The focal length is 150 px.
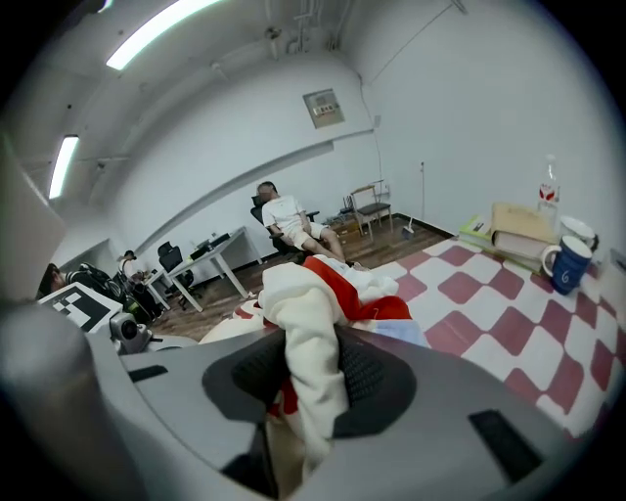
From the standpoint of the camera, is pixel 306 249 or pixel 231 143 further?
pixel 231 143

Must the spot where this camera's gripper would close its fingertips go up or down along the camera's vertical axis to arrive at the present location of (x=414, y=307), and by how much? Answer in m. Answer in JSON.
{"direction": "down", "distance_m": 0.043}

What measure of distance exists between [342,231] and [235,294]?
72.95 inches

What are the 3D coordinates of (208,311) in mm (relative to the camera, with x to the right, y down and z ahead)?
(-1498, 830, 1806)

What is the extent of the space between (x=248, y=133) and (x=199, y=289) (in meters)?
2.984

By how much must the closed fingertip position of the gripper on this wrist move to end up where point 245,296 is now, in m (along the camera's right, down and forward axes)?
(-0.859, 0.483, 1.663)

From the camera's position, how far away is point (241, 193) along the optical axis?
205.1 cm

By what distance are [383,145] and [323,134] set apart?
89.3 cm

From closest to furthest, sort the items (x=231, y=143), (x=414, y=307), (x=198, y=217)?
1. (x=414, y=307)
2. (x=231, y=143)
3. (x=198, y=217)

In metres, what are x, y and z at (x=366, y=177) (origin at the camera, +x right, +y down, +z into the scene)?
(0.841, -1.196, 2.069)

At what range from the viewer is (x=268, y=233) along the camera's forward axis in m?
2.393

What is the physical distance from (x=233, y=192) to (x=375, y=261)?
2.236 m

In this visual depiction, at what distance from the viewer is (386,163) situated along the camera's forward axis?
6.206ft

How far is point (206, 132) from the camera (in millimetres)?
1490

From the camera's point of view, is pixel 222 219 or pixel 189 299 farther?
pixel 222 219

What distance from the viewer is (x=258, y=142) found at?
169.2cm

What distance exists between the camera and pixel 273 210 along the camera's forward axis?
1.516 m

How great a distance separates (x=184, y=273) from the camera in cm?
208.3

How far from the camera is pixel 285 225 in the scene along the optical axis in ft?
5.062

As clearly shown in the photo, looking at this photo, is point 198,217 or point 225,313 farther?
point 198,217

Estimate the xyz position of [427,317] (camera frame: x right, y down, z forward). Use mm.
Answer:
(194, 106, 199)

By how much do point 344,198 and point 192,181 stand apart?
242.9cm

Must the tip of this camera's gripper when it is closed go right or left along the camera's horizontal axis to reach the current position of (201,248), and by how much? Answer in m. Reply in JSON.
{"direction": "left", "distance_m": 1.314}

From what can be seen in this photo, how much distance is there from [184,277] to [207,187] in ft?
5.021

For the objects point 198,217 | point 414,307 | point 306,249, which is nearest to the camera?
point 414,307

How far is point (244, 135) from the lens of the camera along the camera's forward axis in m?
1.615

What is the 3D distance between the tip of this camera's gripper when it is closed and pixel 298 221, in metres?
1.516
